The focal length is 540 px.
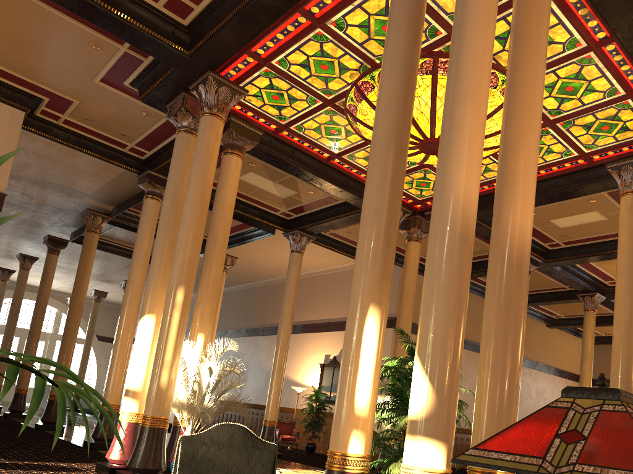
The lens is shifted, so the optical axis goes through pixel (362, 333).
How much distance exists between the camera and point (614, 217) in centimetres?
1179

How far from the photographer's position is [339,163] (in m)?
10.7

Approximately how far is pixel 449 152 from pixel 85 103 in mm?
8371

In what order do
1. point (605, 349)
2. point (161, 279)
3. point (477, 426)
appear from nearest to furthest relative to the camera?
1. point (477, 426)
2. point (161, 279)
3. point (605, 349)

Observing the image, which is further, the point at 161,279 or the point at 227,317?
the point at 227,317

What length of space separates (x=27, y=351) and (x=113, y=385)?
821 centimetres

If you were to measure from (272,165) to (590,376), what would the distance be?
37.6ft

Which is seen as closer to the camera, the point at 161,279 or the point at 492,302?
the point at 492,302

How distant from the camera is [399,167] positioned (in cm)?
475

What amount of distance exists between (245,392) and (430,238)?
59.3 ft

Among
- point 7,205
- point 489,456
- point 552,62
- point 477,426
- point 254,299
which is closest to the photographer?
point 489,456

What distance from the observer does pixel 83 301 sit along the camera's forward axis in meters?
14.4

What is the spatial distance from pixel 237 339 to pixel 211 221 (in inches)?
552

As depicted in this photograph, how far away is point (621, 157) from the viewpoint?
921cm

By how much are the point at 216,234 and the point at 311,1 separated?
3.74 metres

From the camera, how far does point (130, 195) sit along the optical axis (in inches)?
562

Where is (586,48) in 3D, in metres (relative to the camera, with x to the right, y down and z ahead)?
(2.85, -3.62, 6.83)

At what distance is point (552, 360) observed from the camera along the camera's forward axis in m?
22.7

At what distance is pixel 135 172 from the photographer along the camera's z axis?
38.4 ft

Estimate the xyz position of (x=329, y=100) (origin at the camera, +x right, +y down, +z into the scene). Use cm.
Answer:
(-53, -373, 864)

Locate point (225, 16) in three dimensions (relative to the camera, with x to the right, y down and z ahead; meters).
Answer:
(-1.74, -3.99, 6.78)

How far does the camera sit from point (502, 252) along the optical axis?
4.59 m

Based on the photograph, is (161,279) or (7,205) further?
(7,205)
